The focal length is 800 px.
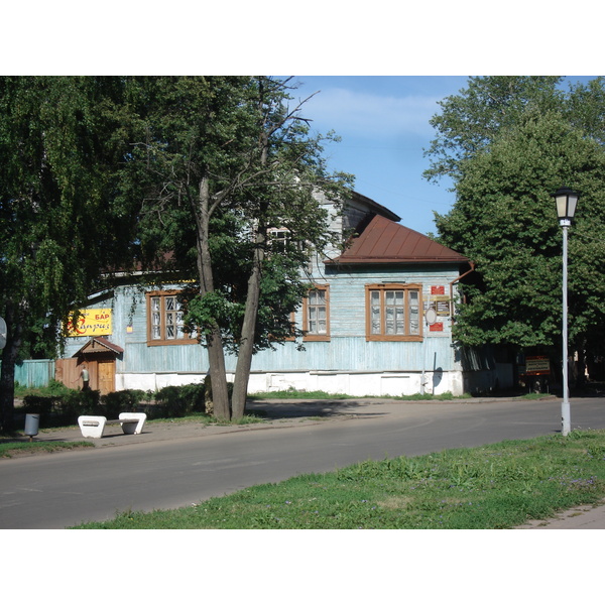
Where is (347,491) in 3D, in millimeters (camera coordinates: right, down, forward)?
(558, 2350, 9953)

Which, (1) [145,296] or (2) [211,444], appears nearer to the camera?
(2) [211,444]

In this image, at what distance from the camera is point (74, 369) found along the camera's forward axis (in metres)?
43.1

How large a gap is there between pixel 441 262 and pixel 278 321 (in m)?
12.4

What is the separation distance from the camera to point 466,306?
119 feet

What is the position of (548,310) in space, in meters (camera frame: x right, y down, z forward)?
(10.29, 0.32, 33.56)

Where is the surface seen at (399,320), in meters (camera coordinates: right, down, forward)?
(4.57, 0.83, 37.62)

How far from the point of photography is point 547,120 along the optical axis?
124 feet

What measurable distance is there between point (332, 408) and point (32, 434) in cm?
1418

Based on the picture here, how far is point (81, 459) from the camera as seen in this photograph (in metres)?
15.6

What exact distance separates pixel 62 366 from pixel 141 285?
1990 cm

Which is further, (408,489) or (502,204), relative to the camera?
(502,204)

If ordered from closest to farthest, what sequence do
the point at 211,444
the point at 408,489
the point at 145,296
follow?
the point at 408,489
the point at 211,444
the point at 145,296

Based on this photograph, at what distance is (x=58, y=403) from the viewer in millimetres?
26312

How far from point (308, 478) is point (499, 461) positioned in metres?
3.02

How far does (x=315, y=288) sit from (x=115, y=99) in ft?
31.6

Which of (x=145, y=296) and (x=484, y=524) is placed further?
(x=145, y=296)

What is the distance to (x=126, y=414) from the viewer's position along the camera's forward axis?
67.5 feet

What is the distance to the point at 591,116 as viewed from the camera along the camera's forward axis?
50.5m

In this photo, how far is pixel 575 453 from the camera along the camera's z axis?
13.3 meters

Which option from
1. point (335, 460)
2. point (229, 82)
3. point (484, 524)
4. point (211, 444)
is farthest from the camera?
point (229, 82)

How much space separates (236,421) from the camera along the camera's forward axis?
23156 mm

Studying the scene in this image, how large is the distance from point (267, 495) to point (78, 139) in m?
13.6
